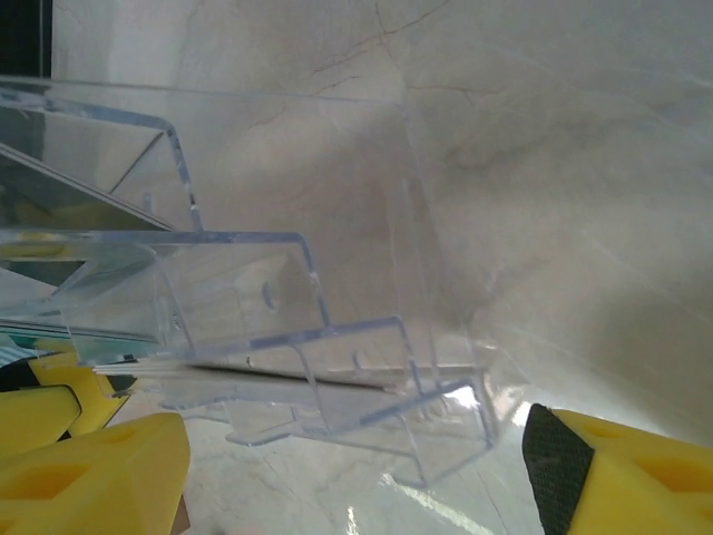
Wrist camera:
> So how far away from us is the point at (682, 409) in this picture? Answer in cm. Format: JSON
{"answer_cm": 9.0}
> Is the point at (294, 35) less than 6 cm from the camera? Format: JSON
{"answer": false}
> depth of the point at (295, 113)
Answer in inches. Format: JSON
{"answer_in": 6.1}
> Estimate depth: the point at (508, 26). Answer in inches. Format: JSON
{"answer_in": 3.8}
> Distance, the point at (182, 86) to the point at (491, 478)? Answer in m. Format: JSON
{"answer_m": 0.208}
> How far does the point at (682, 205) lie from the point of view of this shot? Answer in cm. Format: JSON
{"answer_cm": 8.2}
